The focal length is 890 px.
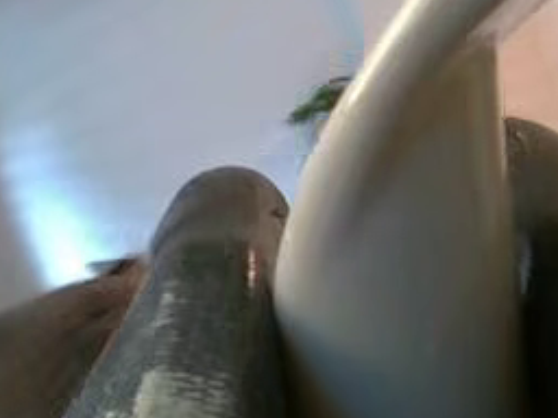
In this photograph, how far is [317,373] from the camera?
0.07 metres

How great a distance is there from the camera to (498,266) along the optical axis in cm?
6.4

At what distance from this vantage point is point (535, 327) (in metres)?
0.07

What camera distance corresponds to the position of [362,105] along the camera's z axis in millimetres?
62

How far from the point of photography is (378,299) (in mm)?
63

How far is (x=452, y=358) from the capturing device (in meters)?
0.06

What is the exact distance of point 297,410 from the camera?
0.07m

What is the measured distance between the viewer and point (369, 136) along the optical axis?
0.201ft

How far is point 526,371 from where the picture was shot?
0.07 meters
